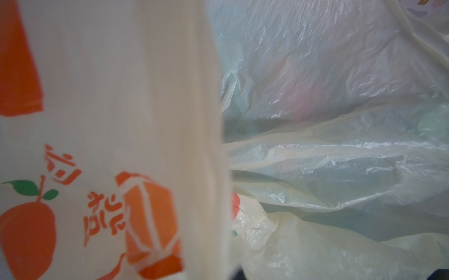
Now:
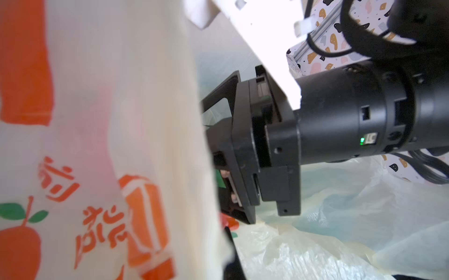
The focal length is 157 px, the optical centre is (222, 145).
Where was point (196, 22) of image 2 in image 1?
moved
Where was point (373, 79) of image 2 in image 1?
moved
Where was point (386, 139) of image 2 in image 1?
moved
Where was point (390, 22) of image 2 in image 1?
moved
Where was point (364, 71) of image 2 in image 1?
moved
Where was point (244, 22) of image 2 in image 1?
moved
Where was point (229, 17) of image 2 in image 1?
moved
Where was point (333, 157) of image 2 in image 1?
moved
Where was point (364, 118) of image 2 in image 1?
out of view
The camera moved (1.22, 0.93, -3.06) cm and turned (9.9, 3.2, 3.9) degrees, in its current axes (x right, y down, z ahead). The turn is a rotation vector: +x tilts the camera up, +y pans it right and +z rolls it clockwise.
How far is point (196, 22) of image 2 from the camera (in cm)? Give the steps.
In image 1: it moved, so can't triangulate
Depth ≈ 7.2 cm
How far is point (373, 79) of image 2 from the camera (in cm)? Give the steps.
In image 1: it moved, so can't triangulate
Depth ≈ 8.2 cm
